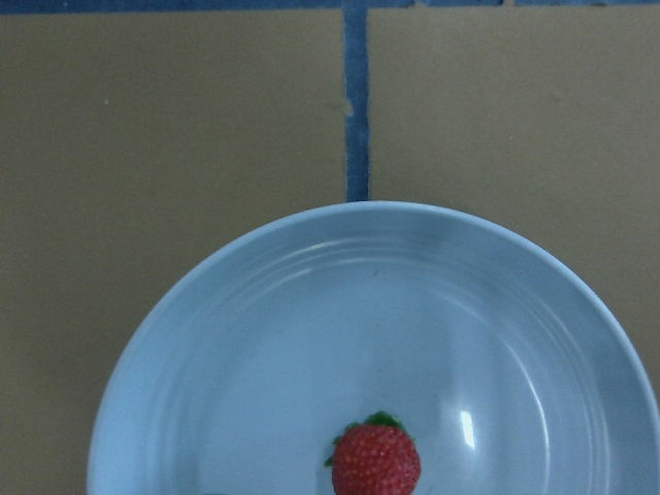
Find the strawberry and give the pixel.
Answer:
[377, 460]

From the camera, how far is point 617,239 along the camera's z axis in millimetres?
190

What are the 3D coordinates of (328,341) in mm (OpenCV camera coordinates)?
(-1, 37, 183)

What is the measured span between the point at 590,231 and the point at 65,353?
21.3 centimetres

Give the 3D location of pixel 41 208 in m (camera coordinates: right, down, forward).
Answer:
(-0.114, -0.015, 0.188)

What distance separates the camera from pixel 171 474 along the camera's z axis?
17.5cm

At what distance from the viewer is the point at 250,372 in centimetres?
18.3

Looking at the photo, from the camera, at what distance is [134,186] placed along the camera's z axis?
18.8 cm

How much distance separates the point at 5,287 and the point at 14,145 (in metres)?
0.056

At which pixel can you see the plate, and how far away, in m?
(206,339), 0.175 m

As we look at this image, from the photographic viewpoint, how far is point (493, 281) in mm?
178

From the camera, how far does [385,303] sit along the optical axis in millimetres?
184

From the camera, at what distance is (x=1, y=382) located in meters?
0.187

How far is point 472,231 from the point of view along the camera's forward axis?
169 mm

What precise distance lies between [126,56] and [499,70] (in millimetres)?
148

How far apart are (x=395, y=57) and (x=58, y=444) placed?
203 mm
